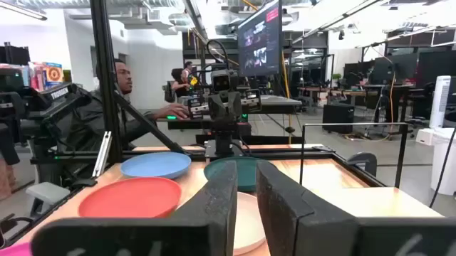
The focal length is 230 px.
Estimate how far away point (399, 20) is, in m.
4.695
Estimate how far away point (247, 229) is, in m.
0.420
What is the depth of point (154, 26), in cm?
496.7
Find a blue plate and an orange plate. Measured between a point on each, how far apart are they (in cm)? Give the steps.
Blue plate: at (165, 164), depth: about 69.3 cm
Orange plate: at (140, 198), depth: about 52.0 cm
Offset across the image: about 5.2 cm
Depth offset = 69.3 - 52.0 = 17.3 cm
Distance = sqrt(offset across the image^2 + depth offset^2) = sqrt(5.2^2 + 17.3^2) = 18.1 cm
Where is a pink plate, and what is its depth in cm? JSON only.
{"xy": [249, 233], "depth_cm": 40.8}
